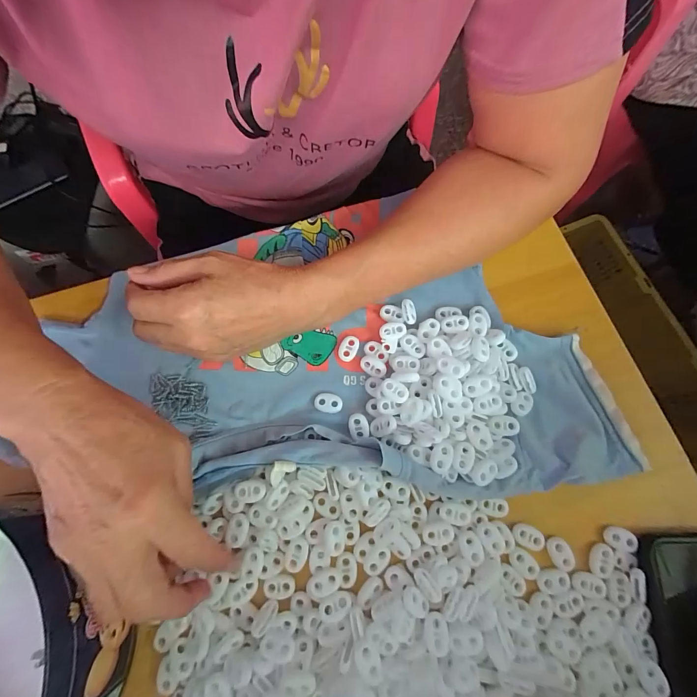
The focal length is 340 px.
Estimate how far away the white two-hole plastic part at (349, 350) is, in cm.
29.1
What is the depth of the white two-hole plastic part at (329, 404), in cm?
28.0
